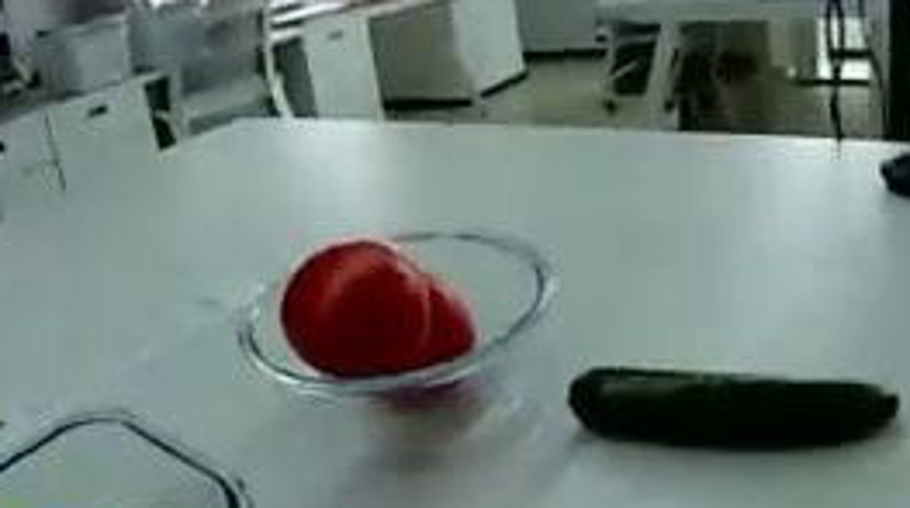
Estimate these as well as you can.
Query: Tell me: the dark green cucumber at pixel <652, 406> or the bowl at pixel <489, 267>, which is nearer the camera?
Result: the dark green cucumber
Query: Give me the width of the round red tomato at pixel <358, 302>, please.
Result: around 6.7 cm
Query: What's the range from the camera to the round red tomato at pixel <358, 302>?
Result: around 30.7 cm
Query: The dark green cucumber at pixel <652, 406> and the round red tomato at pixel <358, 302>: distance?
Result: around 14.1 cm
